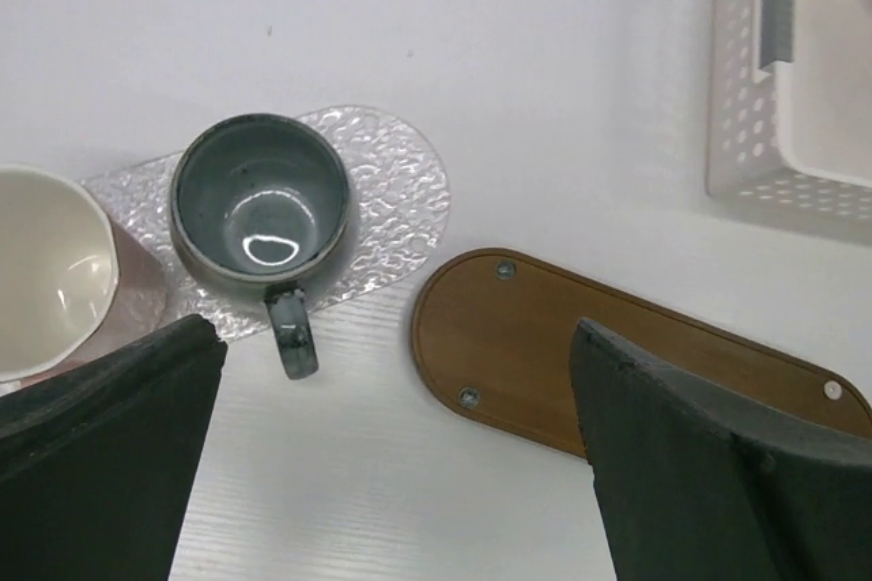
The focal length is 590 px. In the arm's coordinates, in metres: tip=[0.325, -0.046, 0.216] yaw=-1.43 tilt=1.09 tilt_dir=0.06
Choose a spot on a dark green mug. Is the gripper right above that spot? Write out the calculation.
Dark green mug: at (264, 212)
Where the gripper would land: (354, 357)
Error right in the image ≈ -0.054 m
Error up in the image ≈ 0.081 m
Image right, in the arm's axes = (cos(yaw), sin(yaw)) = (cos(-1.43), sin(-1.43)) = (0.140, -0.990)
Image up, in the arm's axes = (-sin(yaw), cos(yaw)) = (0.990, 0.140)
Move = error right × image right + error up × image up = -0.054 × (0.140, -0.990) + 0.081 × (0.990, 0.140) = (0.073, 0.065) m
New position = tip + move = (0.325, -0.046) + (0.073, 0.065) = (0.398, 0.019) m
Distance to move = √(0.073² + 0.065²) = 0.098 m
Lined up (within 0.02 m)? 0.098 ≥ 0.02, so no
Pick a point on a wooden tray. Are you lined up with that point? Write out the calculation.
Wooden tray: at (501, 308)
Where the gripper would land: (354, 357)
Error right in the image ≈ 0.083 m
Error up in the image ≈ 0.028 m
Image right, in the arm's axes = (cos(yaw), sin(yaw)) = (cos(-1.43), sin(-1.43)) = (0.140, -0.990)
Image up, in the arm's axes = (-sin(yaw), cos(yaw)) = (0.990, 0.140)
Move = error right × image right + error up × image up = 0.083 × (0.140, -0.990) + 0.028 × (0.990, 0.140) = (0.039, -0.078) m
New position = tip + move = (0.325, -0.046) + (0.039, -0.078) = (0.364, -0.124) m
Distance to move = √(0.039² + (-0.078)²) = 0.087 m
Lined up (within 0.02 m)? 0.087 ≥ 0.02, so no
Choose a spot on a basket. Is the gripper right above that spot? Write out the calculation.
Basket: at (820, 108)
Where the gripper would land: (354, 357)
Error right in the image ≈ 0.335 m
Error up in the image ≈ 0.181 m
Image right, in the arm's axes = (cos(yaw), sin(yaw)) = (cos(-1.43), sin(-1.43)) = (0.140, -0.990)
Image up, in the arm's axes = (-sin(yaw), cos(yaw)) = (0.990, 0.140)
Move = error right × image right + error up × image up = 0.335 × (0.140, -0.990) + 0.181 × (0.990, 0.140) = (0.226, -0.306) m
New position = tip + move = (0.325, -0.046) + (0.226, -0.306) = (0.551, -0.352) m
Distance to move = √(0.226² + (-0.306)²) = 0.380 m
Lined up (within 0.02 m)? 0.380 ≥ 0.02, so no
